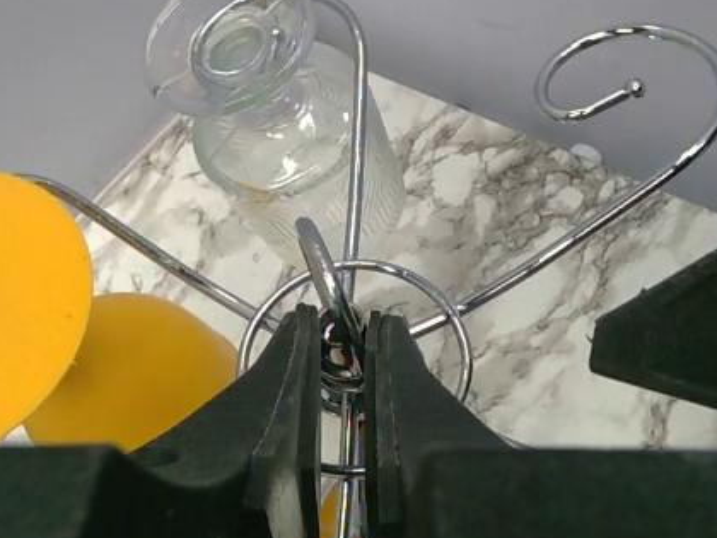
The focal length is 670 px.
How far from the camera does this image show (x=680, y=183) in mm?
566

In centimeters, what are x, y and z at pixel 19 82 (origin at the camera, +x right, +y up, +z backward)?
(-26.4, 14.5, -52.2)

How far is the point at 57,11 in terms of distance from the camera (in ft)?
1.71

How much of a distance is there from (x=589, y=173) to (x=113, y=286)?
1.364 feet

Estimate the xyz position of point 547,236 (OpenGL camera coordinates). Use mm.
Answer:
(153, 26, -536)

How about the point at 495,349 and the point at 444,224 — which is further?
the point at 444,224

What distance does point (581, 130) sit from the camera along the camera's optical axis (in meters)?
0.59

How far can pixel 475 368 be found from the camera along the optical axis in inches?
19.46

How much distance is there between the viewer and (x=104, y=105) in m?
0.60

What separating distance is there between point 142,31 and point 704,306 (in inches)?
22.55

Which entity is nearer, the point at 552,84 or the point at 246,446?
the point at 246,446

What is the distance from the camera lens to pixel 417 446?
0.08m

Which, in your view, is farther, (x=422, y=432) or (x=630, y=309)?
(x=630, y=309)

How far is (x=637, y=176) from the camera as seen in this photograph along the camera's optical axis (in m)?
0.59

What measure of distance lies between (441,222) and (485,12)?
182 mm

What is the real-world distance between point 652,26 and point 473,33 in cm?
16.5

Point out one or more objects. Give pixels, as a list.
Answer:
- clear wine glass [248,82]

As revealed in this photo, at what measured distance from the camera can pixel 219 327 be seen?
54.1 cm
